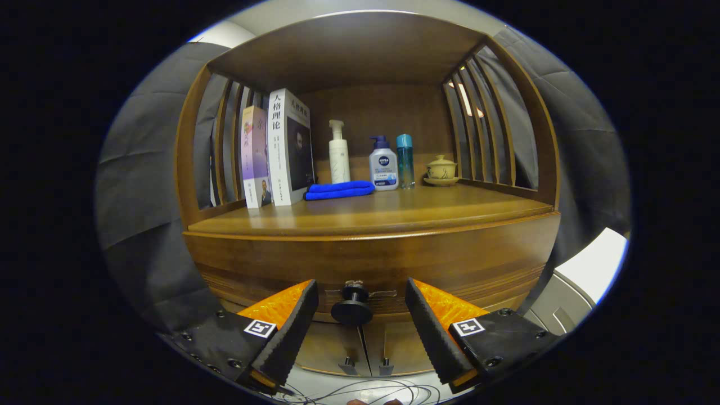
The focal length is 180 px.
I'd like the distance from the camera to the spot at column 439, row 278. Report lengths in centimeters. 16.4 centimeters
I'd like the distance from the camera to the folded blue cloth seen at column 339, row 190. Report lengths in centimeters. 34.5 centimeters
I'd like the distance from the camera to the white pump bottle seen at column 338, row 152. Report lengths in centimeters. 38.6 centimeters
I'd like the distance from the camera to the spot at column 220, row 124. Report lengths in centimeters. 24.2 centimeters
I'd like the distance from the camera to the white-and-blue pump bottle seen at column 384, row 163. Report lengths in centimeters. 37.9 centimeters
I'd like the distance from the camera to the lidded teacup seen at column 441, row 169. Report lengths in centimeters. 38.1 centimeters
